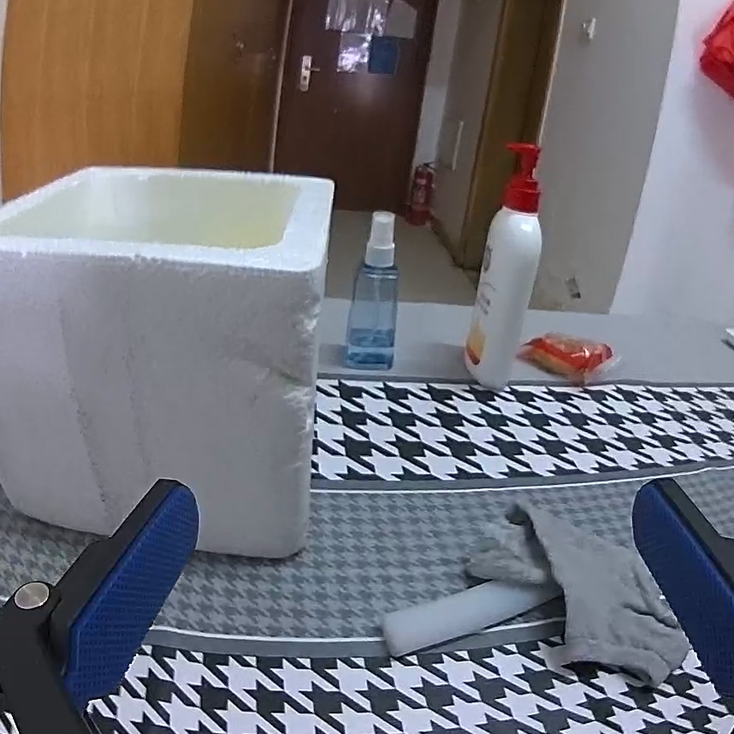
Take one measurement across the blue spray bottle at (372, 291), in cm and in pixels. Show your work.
True span: about 13.4 cm
Edge pixels: (367, 371), (379, 210)
Span in the image = sqrt((379 - 367)^2 + (371 - 210)^2) = 161 px
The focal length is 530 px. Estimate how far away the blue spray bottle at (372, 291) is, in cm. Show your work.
Distance = focal length * true span / span in the image = 530 * 13.4 / 161 = 44.1 cm
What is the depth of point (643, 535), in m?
0.102
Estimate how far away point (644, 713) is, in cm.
18.3
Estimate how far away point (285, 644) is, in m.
0.206
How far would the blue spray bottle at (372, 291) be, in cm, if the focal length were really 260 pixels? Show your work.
Distance = focal length * true span / span in the image = 260 * 13.4 / 161 = 21.6 cm
